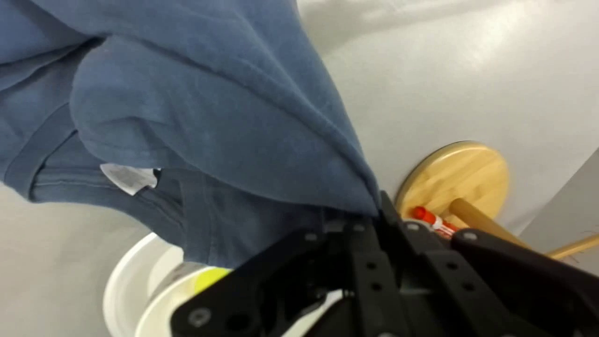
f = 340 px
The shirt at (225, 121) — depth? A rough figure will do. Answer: Approximately 6 inches.
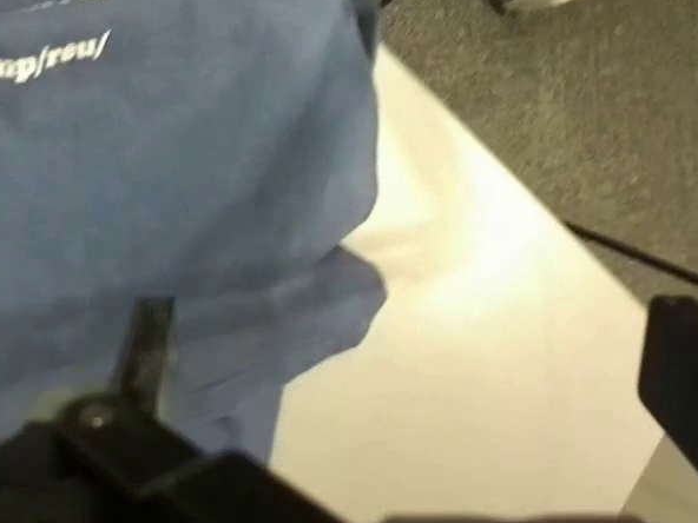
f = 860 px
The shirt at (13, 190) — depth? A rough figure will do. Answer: Approximately 14 inches.
